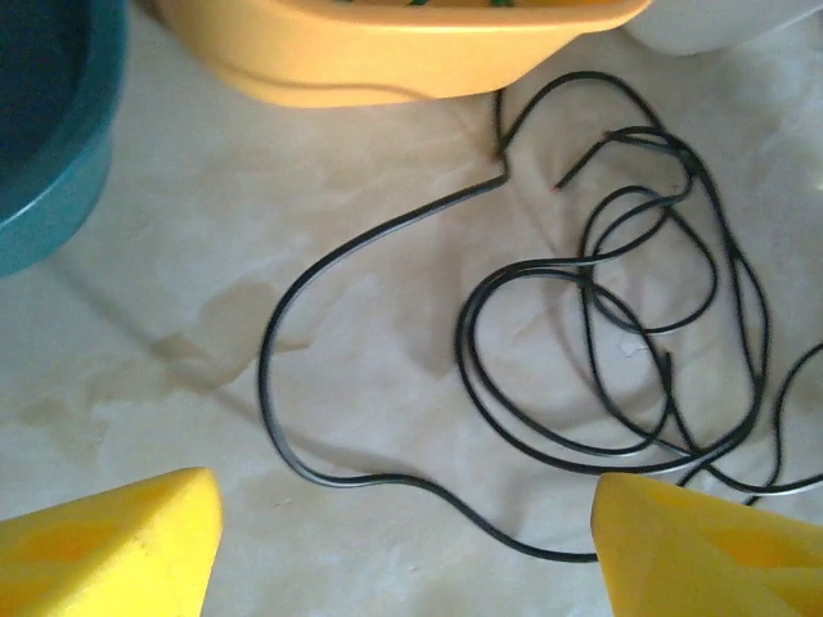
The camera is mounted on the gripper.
Measure how far the orange bin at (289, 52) sits above or below the gripper's centerline in the wrist view. In centimeters, please.
Answer:
up by 7.5
With respect to the gripper, is the orange bin located on the left or on the right?
Answer:
left
How much distance separates the camera from the orange bin (centimeters)? Number only.
Answer:
12.4
